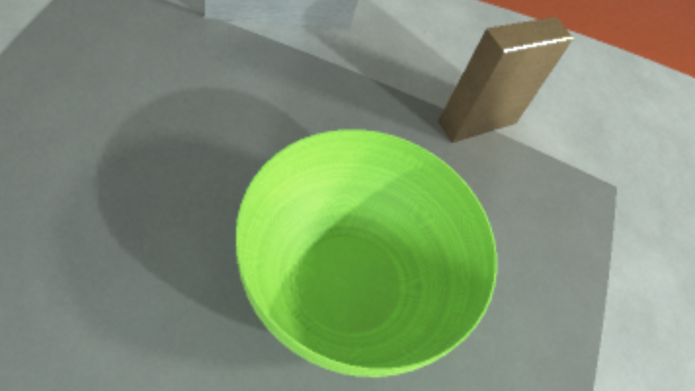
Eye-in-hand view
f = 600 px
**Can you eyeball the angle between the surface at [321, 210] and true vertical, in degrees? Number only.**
50

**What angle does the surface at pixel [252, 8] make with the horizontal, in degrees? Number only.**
90

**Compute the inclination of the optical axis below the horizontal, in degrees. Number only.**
57

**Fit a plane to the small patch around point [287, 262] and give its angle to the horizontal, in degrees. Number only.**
34

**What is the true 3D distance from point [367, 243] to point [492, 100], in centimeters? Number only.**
14.4

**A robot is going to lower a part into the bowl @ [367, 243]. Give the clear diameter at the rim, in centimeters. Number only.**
14.8

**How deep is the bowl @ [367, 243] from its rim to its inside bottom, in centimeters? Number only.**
6.4

